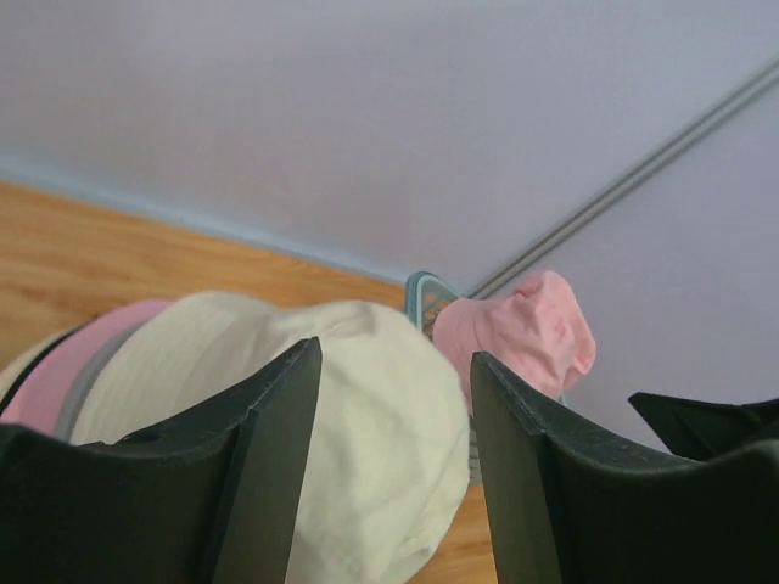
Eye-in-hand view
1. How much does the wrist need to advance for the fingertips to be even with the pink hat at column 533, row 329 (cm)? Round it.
21 cm
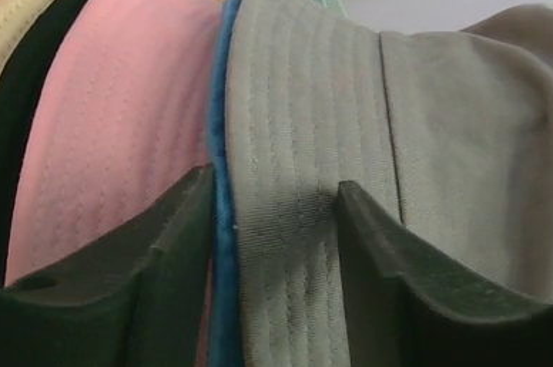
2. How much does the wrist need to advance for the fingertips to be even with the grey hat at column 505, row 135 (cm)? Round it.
2 cm
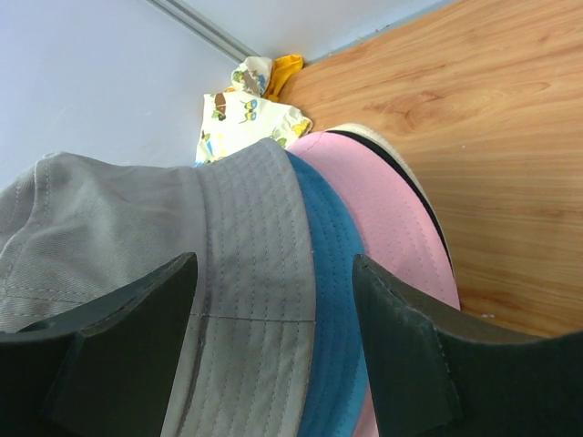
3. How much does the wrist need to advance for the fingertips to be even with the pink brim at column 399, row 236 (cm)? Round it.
3 cm
